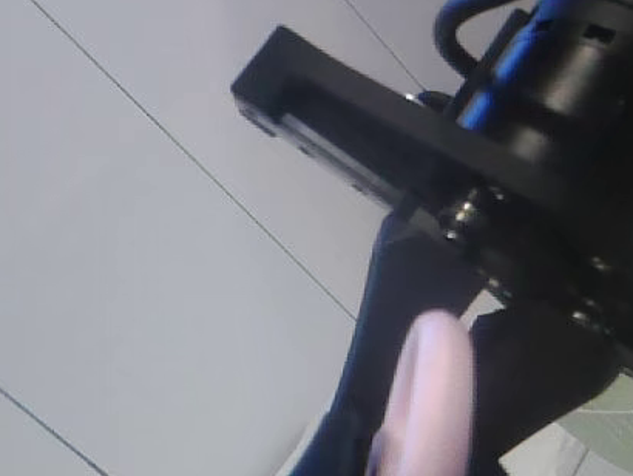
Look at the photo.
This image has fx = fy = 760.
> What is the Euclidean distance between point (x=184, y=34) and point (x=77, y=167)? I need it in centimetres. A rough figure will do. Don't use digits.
twenty-four centimetres
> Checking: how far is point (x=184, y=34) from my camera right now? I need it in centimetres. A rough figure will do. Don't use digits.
one hundred ten centimetres
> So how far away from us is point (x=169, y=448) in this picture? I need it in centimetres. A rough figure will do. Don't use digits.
one hundred two centimetres
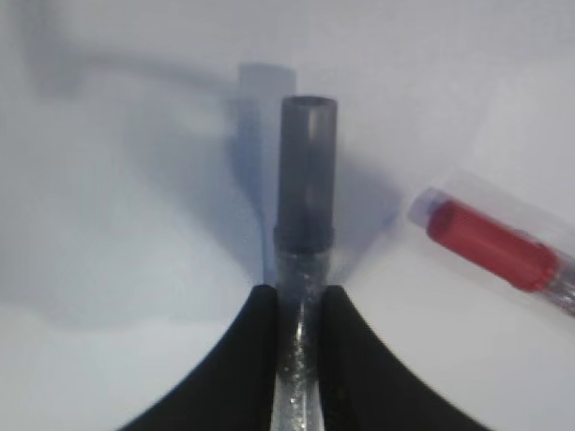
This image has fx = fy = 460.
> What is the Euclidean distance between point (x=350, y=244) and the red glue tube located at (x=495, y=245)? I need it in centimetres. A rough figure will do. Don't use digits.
four centimetres
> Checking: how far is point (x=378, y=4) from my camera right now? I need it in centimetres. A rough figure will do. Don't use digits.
ten centimetres
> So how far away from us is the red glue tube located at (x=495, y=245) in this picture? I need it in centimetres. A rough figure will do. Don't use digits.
twelve centimetres
